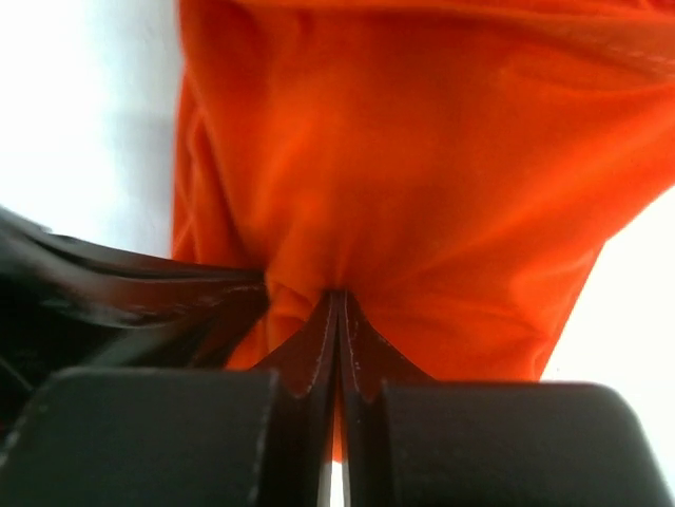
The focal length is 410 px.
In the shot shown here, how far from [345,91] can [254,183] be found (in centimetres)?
4.8

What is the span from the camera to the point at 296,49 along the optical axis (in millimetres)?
147

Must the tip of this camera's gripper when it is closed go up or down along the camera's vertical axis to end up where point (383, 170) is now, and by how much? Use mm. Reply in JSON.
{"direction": "up", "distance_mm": 50}

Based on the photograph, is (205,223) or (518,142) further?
(205,223)

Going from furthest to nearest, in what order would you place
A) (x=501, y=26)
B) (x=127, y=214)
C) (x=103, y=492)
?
1. (x=127, y=214)
2. (x=501, y=26)
3. (x=103, y=492)

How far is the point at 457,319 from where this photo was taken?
6.22 inches

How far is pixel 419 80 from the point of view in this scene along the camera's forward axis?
5.59 inches

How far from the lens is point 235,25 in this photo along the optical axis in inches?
5.86

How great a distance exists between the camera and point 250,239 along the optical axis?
0.16 metres

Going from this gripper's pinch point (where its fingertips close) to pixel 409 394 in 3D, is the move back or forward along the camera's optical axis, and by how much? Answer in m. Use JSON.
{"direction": "back", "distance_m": 0.118}

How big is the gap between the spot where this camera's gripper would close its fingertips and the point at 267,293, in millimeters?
35

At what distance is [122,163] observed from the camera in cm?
18.6

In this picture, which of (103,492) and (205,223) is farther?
(205,223)

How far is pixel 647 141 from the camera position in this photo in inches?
5.37

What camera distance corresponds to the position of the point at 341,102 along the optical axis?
145 mm

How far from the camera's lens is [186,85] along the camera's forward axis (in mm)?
162

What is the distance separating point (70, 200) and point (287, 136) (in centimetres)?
12.2

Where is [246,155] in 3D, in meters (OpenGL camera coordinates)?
(-0.037, 0.040, -0.156)

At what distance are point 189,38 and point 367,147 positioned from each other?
0.256 feet

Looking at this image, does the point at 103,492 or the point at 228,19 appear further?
the point at 228,19

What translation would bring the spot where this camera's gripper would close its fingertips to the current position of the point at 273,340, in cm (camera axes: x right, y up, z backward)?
(-2.7, -1.5, -1.8)

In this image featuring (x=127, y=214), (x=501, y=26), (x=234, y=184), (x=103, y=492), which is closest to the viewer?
(x=103, y=492)

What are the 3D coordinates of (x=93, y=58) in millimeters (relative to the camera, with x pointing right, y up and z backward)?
(-111, 89, -179)

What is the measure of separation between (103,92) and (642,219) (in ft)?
0.75

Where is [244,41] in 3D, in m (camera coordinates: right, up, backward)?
(-0.037, 0.081, -0.150)

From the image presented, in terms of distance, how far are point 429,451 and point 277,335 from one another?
0.467 ft

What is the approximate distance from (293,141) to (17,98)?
14.6cm
